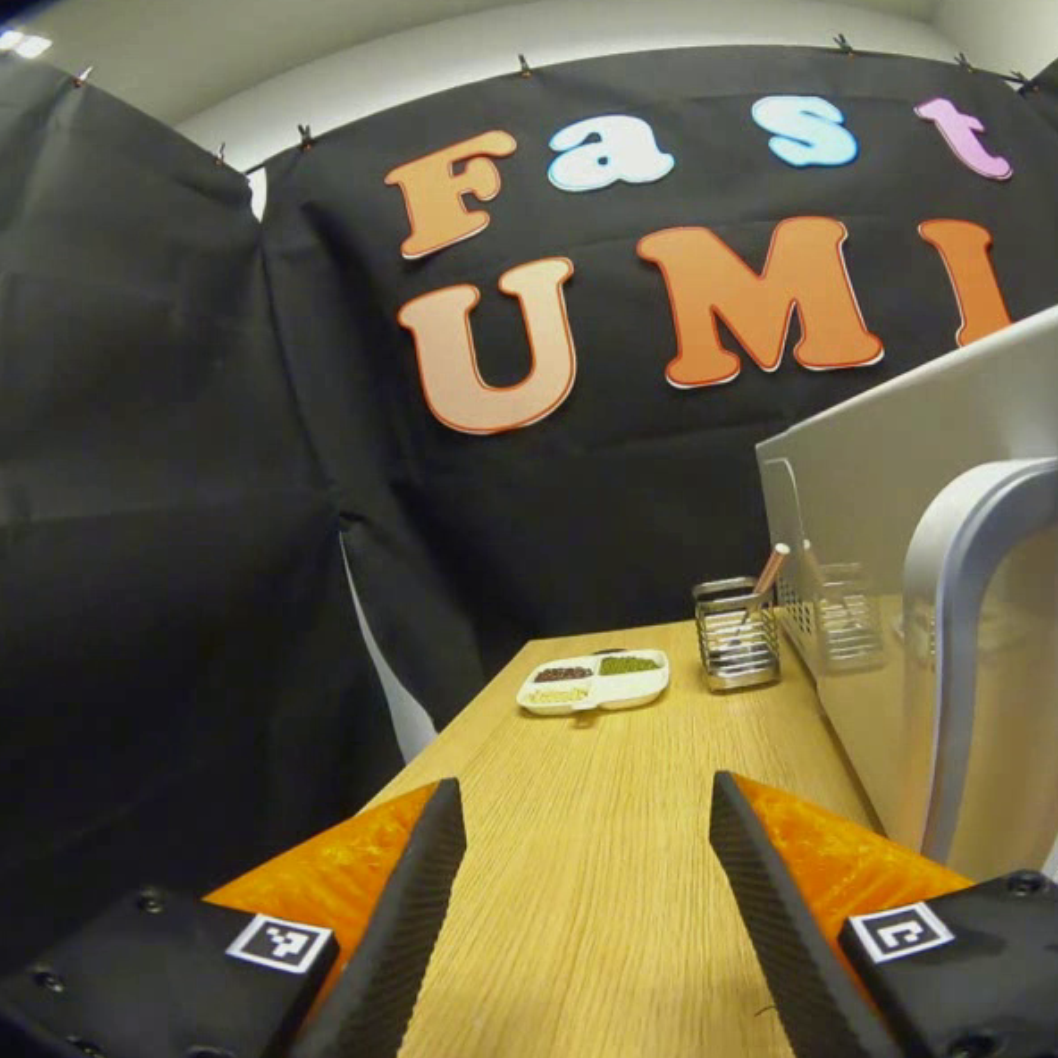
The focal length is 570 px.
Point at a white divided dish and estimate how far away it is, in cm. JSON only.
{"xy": [604, 688], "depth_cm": 61.5}
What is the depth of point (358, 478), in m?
1.087
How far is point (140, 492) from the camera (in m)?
0.644
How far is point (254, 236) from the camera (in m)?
1.004
